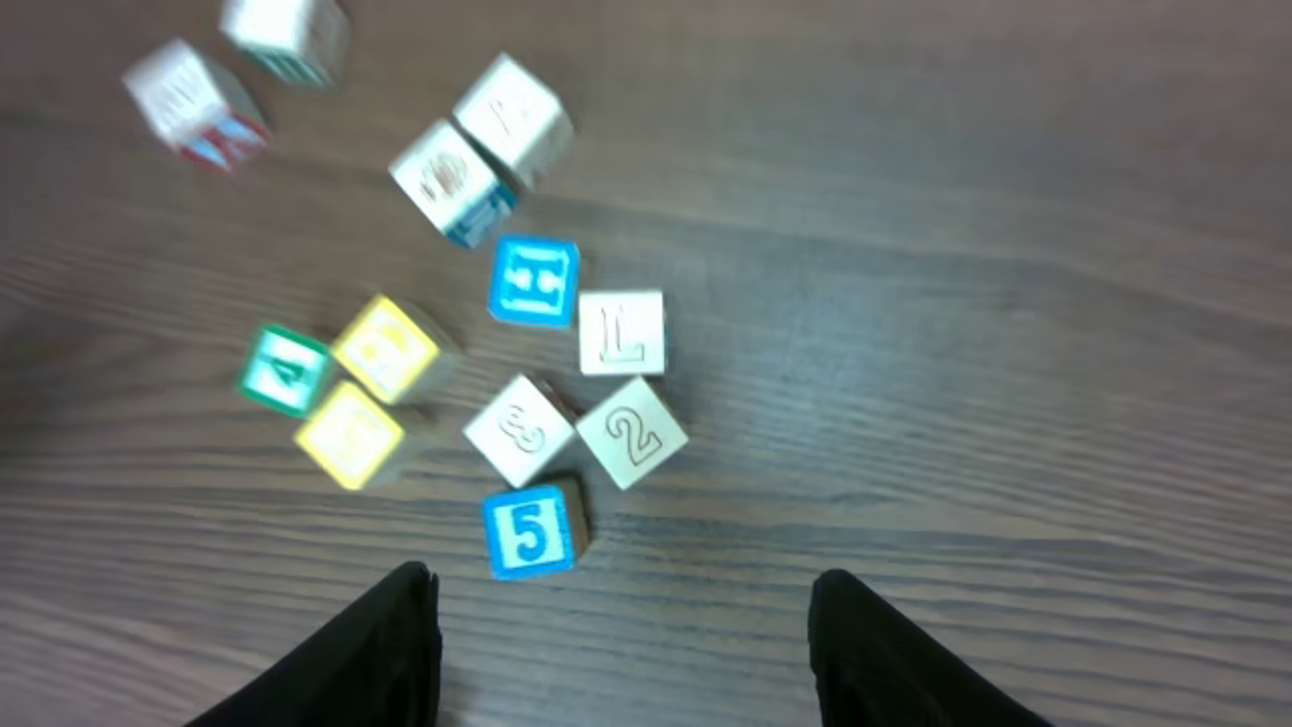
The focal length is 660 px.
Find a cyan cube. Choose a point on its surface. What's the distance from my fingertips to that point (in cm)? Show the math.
Where the fingertips would meet: pixel (638, 601), depth ≈ 9.5 cm
Cyan cube: pixel (533, 281), depth ≈ 24.0 cm
Forward = object depth - fingertip depth = 24.0 - 9.5 = 14.5 cm
Right of the fingertips ≈ -3.9 cm
Down from the fingertips ≈ -6.4 cm
Straight-line distance = √(forward² + right² + down²) = √(14.5² + (-3.9)² + (-6.4)²) = 16.3 cm
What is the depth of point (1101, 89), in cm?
25.6
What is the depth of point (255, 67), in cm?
28.8
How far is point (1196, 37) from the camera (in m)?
0.254
